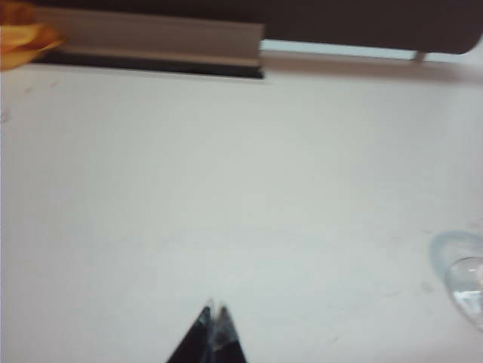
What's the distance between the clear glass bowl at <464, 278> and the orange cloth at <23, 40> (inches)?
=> 23.8
